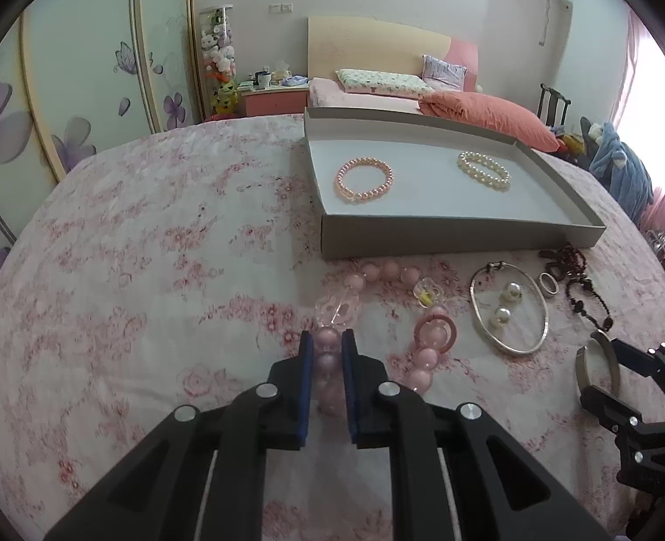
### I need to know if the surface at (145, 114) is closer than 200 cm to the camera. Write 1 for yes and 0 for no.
1

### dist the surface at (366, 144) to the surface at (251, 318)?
about 231 mm

